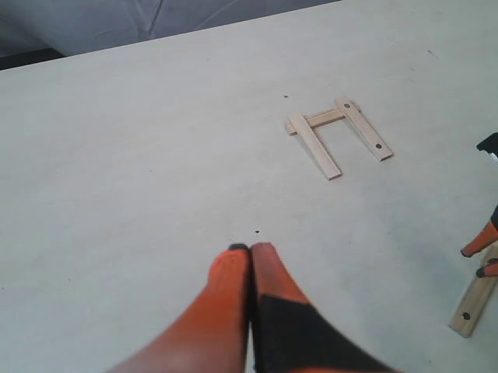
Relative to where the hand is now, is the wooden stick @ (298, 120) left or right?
right
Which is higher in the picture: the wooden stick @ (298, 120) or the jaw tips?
the wooden stick @ (298, 120)
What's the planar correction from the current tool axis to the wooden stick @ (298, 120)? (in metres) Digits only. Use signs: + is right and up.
(0.068, -0.051)
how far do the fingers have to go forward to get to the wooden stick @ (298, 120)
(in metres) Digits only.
0.418
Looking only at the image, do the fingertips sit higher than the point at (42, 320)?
yes
